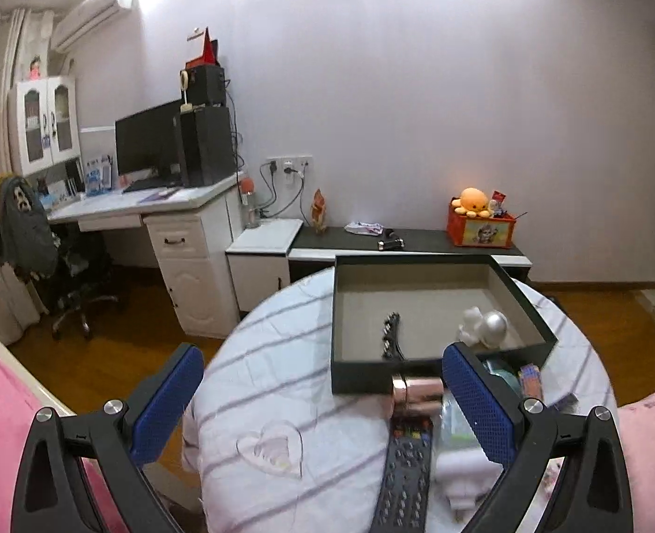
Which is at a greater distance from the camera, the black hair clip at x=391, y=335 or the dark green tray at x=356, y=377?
the black hair clip
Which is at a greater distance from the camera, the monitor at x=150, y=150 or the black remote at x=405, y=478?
the monitor
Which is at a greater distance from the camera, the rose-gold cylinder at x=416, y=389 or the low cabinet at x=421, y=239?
the low cabinet
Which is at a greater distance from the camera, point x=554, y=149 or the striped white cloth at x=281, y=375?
point x=554, y=149
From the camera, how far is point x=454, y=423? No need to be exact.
0.22 m
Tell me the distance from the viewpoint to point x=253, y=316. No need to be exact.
0.43 m
